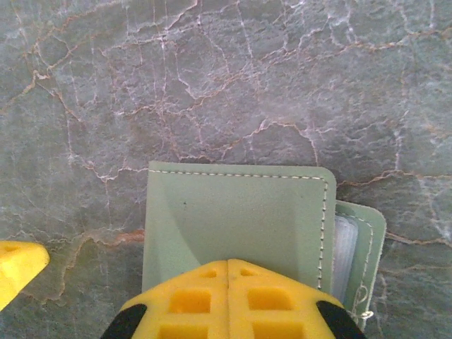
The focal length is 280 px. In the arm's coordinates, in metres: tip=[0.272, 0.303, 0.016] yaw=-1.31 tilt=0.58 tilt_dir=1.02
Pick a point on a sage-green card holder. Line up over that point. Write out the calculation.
Sage-green card holder: pixel (264, 215)
Going straight down, the gripper lands at: (232, 268)
Error right in the picture ≈ 0.015 m
Error up in the picture ≈ 0.022 m
Picture right, in the arm's axes = (cos(yaw), sin(yaw)) = (cos(-1.31), sin(-1.31)) = (0.258, -0.966)
Picture up, in the arm's axes = (-sin(yaw), cos(yaw)) = (0.966, 0.258)
Move = error right · picture right + error up · picture up = 0.015 · (0.258, -0.966) + 0.022 · (0.966, 0.258) = (0.025, -0.009) m
Goal = tip + move = (0.272, 0.303) + (0.025, -0.009) = (0.297, 0.294) m
Length of the move = √(0.025² + (-0.009)²) = 0.027 m
Already lined up (within 0.02 m)? 0.027 ≥ 0.02, so no
